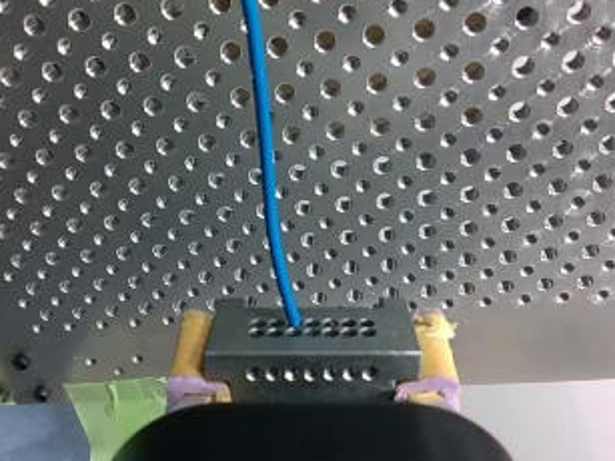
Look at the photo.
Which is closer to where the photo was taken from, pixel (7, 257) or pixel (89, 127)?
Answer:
pixel (89, 127)
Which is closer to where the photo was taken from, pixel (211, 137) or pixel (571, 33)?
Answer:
pixel (571, 33)
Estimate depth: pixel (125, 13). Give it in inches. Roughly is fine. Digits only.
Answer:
10
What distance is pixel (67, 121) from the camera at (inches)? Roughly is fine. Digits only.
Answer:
11
